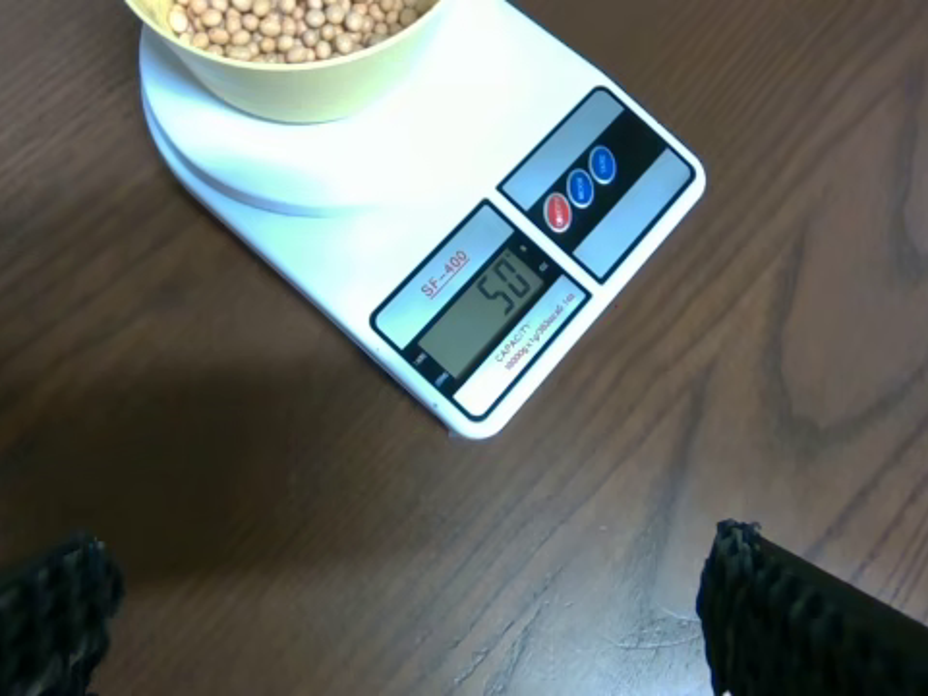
Relative to my fingertips, how far to the side is the bowl near <308, 93> (cm)?
I'd say 3.5 cm left.

Horizontal alignment with the scale near <459, 213> requires moving which way, left or right?
Right, as far as I can tell.

How far ahead of the fingertips, along the gripper's axis, is the bowl near <308, 93> (cm)?
15.5 cm or so.

